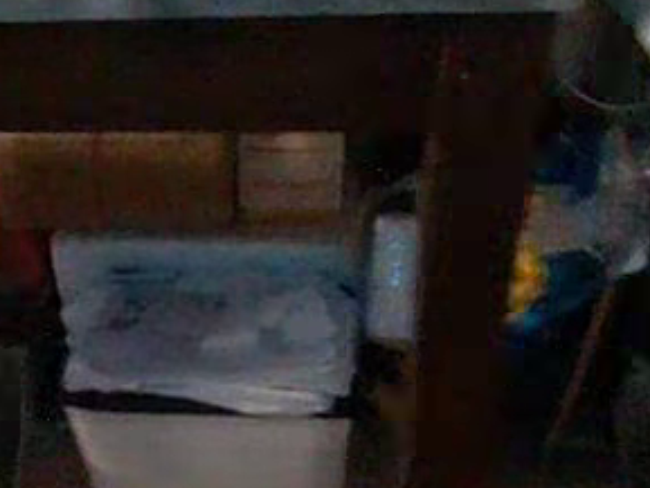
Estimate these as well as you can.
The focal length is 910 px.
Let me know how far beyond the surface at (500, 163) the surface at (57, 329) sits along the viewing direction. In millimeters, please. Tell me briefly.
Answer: 615 millimeters.
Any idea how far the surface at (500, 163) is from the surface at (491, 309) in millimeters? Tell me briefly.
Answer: About 110 millimeters, straight-line.
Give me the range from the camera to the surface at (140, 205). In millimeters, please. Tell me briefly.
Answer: 1107 millimeters, roughly.
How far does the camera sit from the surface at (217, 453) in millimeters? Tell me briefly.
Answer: 969 millimeters from the camera.
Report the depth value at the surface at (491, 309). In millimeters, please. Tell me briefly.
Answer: Looks like 641 millimeters.
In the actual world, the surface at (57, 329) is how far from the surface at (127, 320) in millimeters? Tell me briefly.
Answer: Estimated: 250 millimeters.
